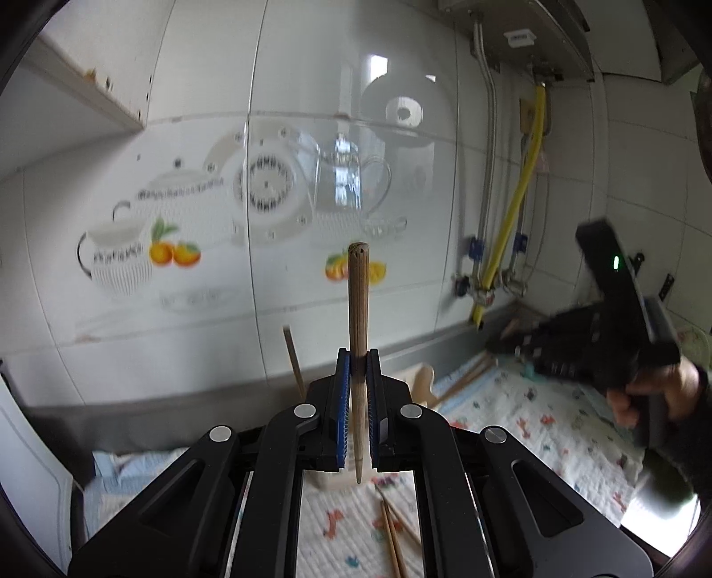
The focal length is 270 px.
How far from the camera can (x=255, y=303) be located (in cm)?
33.6

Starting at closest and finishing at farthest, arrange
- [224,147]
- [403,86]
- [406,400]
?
1. [406,400]
2. [224,147]
3. [403,86]

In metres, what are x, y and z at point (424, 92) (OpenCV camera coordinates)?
(0.101, -0.304, 0.338)

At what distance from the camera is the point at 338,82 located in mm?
279

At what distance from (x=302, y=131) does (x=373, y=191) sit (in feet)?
0.42

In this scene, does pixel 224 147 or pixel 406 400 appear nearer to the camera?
pixel 406 400

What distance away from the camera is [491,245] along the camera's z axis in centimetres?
53.2

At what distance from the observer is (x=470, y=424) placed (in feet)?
1.41

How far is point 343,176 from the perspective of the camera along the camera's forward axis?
0.33m

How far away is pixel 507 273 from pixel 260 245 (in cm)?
50.3

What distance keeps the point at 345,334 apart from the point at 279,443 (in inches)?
14.26

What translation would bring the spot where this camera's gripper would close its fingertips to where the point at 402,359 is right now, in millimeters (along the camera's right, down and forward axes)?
(76, 93, 340)

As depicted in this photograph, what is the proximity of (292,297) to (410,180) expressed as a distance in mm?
242

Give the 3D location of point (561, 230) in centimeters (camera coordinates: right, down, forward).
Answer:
(49.3, -14.1, 52.7)

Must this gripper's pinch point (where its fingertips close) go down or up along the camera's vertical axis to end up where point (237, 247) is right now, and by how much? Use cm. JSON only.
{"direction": "up", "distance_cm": 8.2}

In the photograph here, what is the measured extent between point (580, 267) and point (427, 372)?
18.89 inches

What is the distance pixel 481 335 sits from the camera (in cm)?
59.0

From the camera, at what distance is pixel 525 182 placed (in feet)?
1.33

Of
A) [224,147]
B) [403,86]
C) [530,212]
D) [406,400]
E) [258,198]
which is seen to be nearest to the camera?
[406,400]

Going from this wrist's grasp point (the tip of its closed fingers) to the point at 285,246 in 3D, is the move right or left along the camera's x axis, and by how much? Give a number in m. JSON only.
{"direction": "left", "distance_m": 0.091}

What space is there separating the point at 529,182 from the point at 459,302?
36.1 cm

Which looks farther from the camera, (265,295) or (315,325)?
(315,325)

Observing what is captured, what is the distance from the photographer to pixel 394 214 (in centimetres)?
39.1

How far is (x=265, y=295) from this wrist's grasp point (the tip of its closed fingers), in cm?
24.2

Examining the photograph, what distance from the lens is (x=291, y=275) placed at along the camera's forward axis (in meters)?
0.35

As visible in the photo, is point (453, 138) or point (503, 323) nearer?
point (453, 138)

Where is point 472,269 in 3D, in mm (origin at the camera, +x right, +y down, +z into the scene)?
(213, -35, 484)
